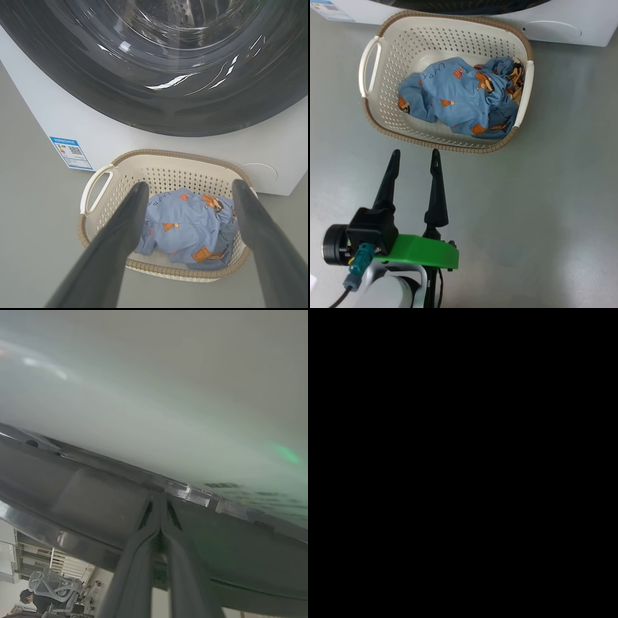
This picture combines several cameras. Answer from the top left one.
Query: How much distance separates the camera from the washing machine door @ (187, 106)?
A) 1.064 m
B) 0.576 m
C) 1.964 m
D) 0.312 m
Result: D
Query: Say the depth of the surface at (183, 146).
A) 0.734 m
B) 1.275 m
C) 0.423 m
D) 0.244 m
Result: C
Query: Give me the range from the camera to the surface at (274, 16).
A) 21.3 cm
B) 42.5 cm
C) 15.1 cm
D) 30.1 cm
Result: A
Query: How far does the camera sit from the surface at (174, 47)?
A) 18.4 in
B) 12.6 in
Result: B
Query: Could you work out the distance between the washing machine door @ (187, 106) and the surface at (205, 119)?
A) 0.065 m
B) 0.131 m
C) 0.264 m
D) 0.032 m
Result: D
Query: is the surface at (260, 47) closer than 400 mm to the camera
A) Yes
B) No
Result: A
